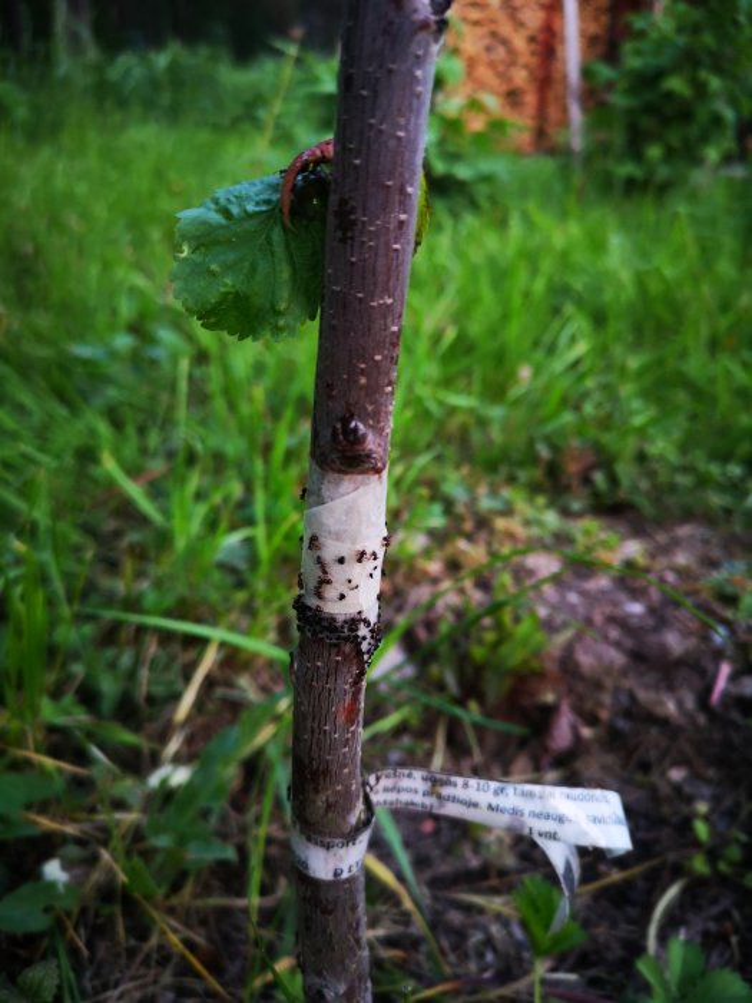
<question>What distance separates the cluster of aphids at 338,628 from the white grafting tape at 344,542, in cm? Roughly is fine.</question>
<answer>The distance is about 3 cm.</answer>
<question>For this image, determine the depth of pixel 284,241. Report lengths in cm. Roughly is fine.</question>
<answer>Maybe 26 cm.</answer>
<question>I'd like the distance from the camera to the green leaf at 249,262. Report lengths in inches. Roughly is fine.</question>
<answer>10 in or so.</answer>
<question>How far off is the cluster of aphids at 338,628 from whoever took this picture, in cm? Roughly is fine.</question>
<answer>Somewhere near 27 cm.</answer>
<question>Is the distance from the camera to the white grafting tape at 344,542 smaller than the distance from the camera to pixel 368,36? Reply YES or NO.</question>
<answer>NO.</answer>
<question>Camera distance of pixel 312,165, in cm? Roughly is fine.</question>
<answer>The camera is 25 cm from pixel 312,165.</answer>
